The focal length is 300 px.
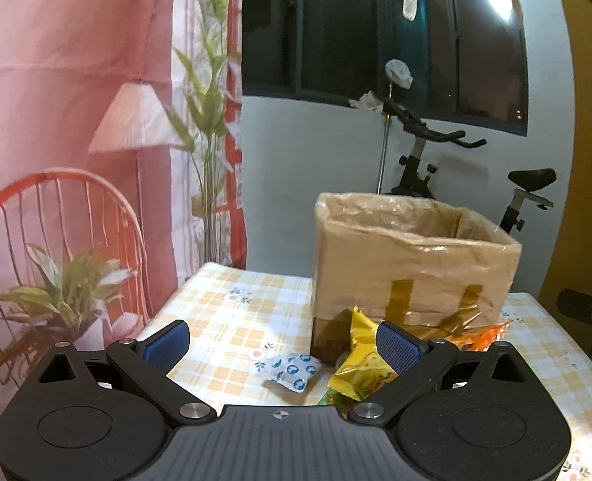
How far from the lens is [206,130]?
669mm

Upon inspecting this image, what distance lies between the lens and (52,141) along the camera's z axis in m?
0.260

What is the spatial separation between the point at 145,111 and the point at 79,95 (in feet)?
0.517

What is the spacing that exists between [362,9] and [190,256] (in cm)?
194.3

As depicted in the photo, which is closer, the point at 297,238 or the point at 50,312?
the point at 50,312

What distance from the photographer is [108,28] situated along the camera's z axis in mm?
292

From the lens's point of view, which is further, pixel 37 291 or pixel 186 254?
pixel 186 254

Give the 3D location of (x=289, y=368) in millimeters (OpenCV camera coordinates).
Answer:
(-7, 168, 364)

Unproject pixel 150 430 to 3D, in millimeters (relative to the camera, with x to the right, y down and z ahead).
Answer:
(-30, 39, 46)

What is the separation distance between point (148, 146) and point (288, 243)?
105.7cm

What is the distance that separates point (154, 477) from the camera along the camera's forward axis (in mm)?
34

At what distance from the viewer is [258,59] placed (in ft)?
4.154

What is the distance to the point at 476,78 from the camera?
1.261m

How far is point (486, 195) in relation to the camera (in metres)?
1.295

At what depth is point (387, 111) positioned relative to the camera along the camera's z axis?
1.372 meters

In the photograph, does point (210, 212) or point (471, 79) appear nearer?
point (210, 212)

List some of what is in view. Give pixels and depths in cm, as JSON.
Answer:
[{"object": "yellow snack bag", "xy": [362, 367], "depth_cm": 26.3}, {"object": "checked tablecloth", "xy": [241, 322], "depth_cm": 50.2}, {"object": "brown cardboard box", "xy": [411, 270], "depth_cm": 34.1}, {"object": "orange packet", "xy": [482, 336], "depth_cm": 30.8}]

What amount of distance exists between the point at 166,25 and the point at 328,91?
1.265 meters
